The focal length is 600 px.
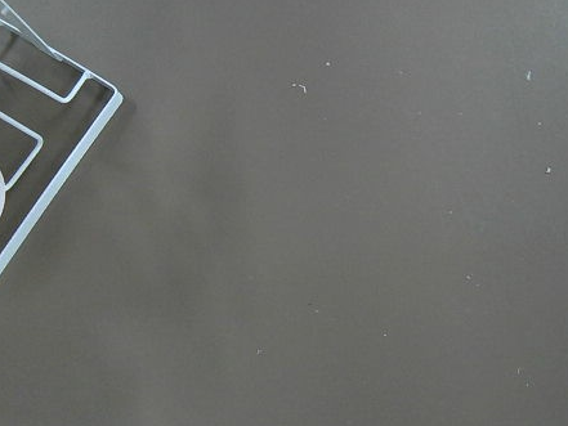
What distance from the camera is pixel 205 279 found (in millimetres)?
404

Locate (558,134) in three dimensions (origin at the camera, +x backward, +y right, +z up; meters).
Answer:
(-0.413, 0.194, 0.056)

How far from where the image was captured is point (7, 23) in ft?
1.404

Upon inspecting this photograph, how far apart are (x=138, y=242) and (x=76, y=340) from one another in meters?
0.074

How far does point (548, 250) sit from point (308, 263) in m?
0.164

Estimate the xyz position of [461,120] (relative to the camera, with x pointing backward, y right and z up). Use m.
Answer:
(-0.417, 0.126, 0.066)

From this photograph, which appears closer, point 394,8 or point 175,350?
point 175,350

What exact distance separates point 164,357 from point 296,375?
87mm

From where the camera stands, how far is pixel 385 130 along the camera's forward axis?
0.417 m

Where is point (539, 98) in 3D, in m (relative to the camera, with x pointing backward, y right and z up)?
(-0.417, 0.182, 0.082)

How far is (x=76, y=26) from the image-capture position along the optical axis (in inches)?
17.18

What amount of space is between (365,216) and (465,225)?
0.227ft

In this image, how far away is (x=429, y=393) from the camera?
38.8cm

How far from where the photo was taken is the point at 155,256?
40.8cm

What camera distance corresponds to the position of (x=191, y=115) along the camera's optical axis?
42.3 cm

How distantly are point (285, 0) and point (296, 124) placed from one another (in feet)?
0.311

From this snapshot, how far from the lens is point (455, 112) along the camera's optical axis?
1.371 ft

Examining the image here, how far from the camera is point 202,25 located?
1.423 feet

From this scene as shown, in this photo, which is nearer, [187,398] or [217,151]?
[187,398]

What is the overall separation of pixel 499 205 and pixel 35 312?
0.319 meters

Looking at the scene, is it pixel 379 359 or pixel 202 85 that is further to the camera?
pixel 202 85
